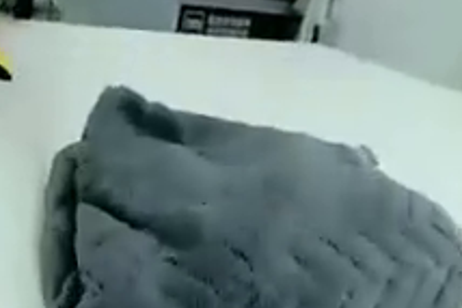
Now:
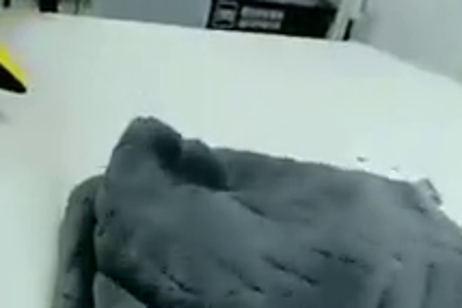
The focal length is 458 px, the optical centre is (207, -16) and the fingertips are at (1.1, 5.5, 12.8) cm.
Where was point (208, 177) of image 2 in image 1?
[167, 132]
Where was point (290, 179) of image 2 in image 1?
[238, 138]
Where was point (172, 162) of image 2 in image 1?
[138, 119]
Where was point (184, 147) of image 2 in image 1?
[148, 108]
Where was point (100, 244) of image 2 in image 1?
[80, 181]
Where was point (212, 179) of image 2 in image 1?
[170, 134]
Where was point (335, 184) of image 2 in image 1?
[275, 139]
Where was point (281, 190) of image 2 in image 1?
[229, 143]
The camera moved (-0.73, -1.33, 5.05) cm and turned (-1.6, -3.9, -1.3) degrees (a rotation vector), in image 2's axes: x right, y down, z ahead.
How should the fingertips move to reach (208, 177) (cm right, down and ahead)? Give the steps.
Same point in image 1: (167, 132)
Lens distortion: too large to triangulate
Depth ≈ 19.7 cm
Right of the camera ≈ 0.0 cm
Down from the camera ≈ 8.9 cm
From the fingertips = (right, down, depth) - fingertips = (0.0, 8.9, 19.7) - (1.1, 5.5, 12.8) = (-1.1, 3.4, 6.9) cm
Between the fingers? no
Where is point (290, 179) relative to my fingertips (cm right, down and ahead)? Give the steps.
Same point in image 1: (238, 138)
Lens distortion: too large to triangulate
Depth ≈ 20.2 cm
Right of the camera ≈ 3.9 cm
Down from the camera ≈ 9.3 cm
From the fingertips = (right, down, depth) - fingertips = (3.9, 9.3, 20.2) - (1.1, 5.5, 12.8) = (2.8, 3.8, 7.4) cm
Between the fingers? no
